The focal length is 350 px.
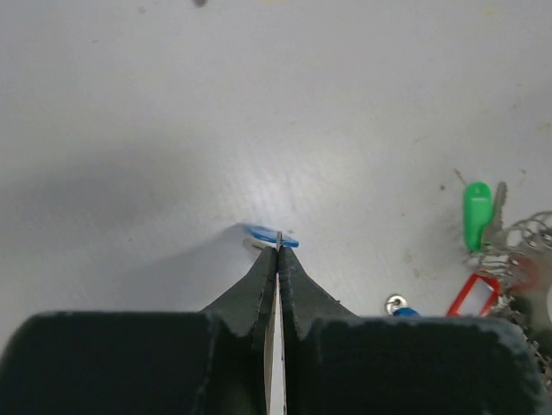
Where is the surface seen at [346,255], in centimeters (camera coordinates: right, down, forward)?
(4.3, 2.9, 21.5)

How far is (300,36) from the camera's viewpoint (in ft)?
0.681

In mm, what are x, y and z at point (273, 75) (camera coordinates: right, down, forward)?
(-2, -77, 203)

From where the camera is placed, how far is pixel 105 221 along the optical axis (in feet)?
0.593

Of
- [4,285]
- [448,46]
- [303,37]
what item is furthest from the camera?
[448,46]

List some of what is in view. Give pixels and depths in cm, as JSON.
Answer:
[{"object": "blue-tagged key", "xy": [270, 234], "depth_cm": 20.2}]

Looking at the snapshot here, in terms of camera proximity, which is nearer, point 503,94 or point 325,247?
point 325,247

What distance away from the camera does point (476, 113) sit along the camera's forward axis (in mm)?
240

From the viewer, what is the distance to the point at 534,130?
254mm

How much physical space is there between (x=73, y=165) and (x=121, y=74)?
0.174ft

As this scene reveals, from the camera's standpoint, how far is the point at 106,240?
0.181 metres

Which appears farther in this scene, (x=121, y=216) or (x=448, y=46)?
(x=448, y=46)

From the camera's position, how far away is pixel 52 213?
0.572 feet

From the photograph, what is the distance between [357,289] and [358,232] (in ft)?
0.117

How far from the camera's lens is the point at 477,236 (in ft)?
0.779

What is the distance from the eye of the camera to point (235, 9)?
19.8 centimetres

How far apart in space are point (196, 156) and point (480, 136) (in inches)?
7.67

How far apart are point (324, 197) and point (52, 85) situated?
15.6 cm
